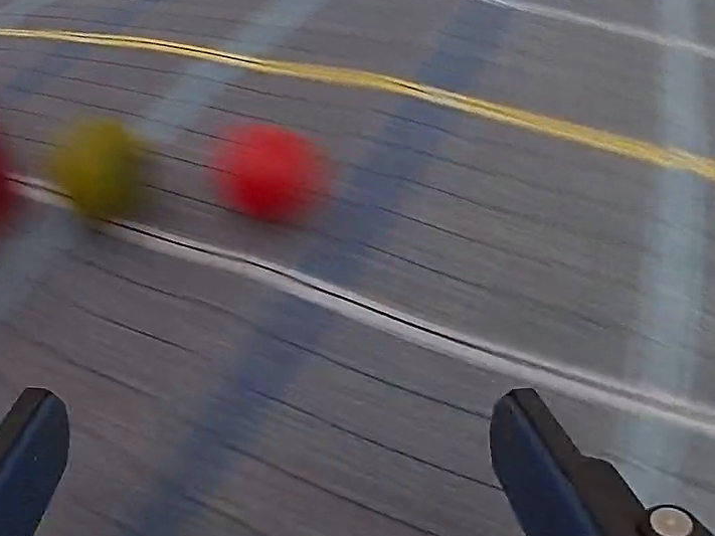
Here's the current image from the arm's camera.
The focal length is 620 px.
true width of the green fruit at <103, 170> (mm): 33
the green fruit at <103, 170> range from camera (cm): 20
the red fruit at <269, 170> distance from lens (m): 0.19
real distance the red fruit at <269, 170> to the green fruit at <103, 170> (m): 0.06
